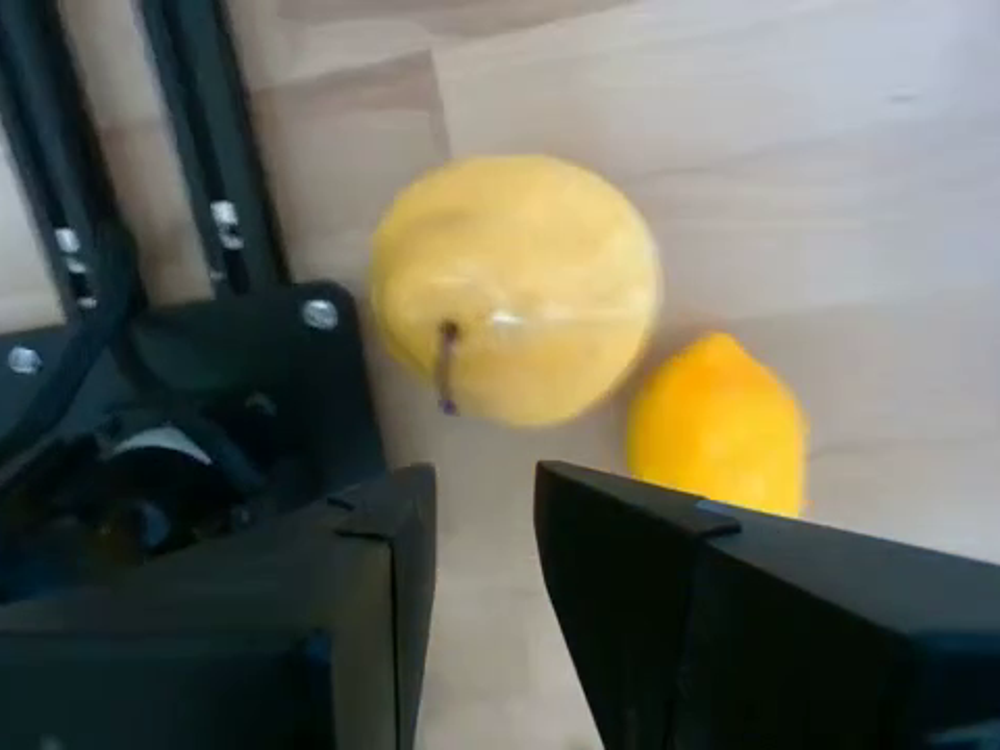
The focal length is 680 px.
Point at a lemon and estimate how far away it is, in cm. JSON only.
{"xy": [717, 426], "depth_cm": 17.7}
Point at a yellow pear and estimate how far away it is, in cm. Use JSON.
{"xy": [519, 290], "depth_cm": 15.0}
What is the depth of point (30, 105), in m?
0.212
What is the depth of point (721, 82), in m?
0.187
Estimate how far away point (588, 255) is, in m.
0.155
